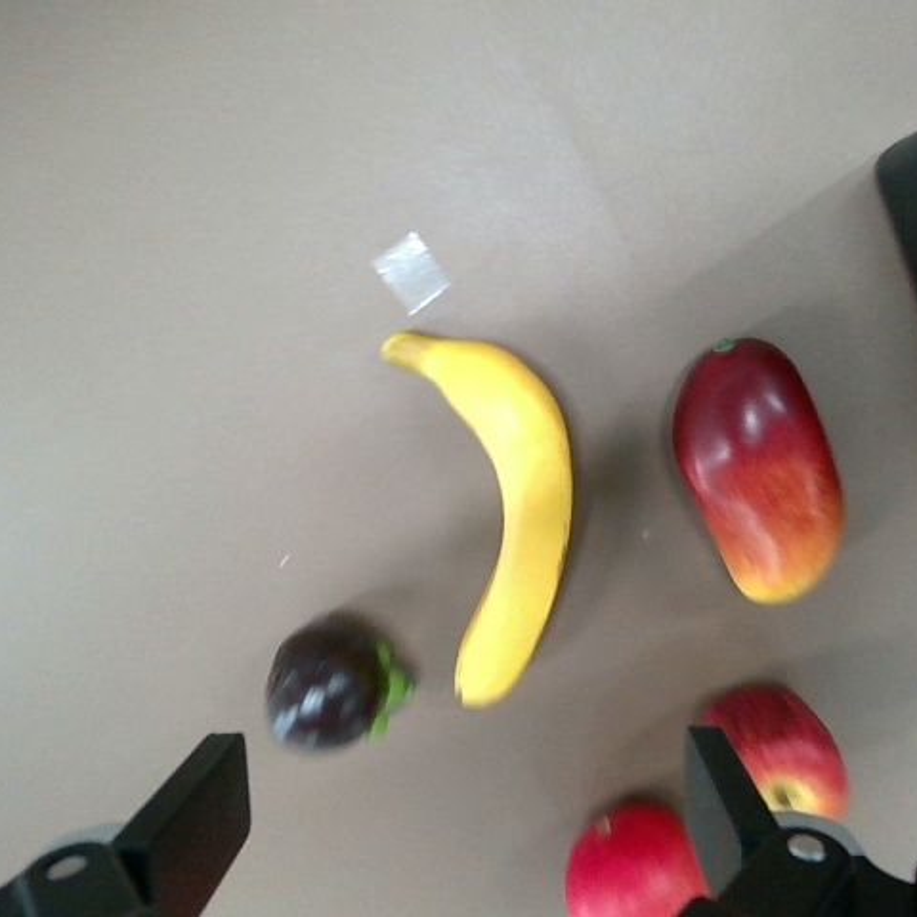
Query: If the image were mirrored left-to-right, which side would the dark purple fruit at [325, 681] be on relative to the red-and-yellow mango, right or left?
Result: Right.
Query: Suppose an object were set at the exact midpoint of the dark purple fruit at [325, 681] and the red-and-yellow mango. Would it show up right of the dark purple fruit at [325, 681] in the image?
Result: Yes.
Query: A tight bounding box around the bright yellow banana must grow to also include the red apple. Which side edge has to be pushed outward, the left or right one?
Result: Right.
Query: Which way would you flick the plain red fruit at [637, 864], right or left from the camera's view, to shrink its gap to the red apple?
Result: Right.
